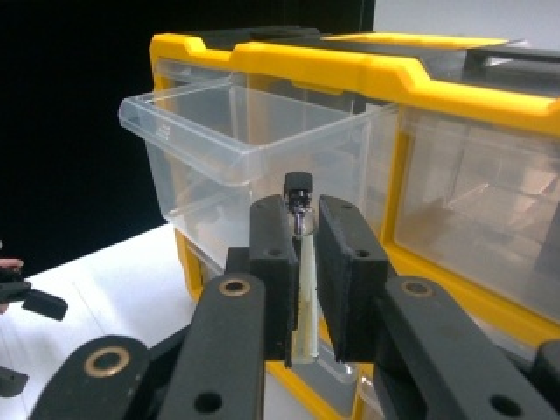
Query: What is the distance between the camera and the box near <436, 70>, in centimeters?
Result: Maybe 18.1 cm.
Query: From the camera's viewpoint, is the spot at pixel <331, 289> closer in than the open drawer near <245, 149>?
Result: Yes
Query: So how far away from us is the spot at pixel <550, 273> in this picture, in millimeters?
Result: That's 160 mm.
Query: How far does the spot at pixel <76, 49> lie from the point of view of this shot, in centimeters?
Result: Around 102.6 cm.
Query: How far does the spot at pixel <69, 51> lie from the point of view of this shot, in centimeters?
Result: Close to 101.5 cm.
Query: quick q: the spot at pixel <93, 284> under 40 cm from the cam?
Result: No
